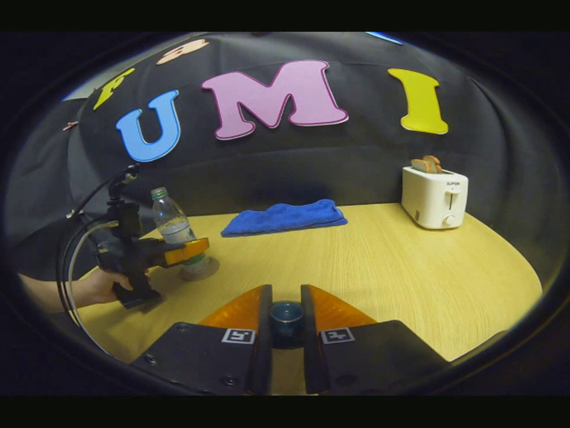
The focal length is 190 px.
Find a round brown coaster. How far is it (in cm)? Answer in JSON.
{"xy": [201, 270], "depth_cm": 36.5}
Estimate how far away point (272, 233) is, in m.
0.515
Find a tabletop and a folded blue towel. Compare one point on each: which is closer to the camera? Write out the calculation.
Tabletop: at (379, 267), depth ≈ 30.1 cm
Folded blue towel: at (284, 217), depth ≈ 55.6 cm
Compare the depths: 30.1 < 55.6
Closer to the camera: tabletop
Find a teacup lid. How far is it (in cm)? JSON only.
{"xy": [286, 314], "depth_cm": 10.4}
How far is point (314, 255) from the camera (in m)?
0.382
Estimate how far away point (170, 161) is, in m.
0.552
